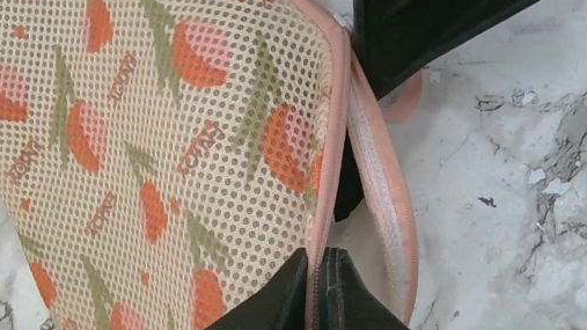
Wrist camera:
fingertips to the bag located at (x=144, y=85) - 0.094m.
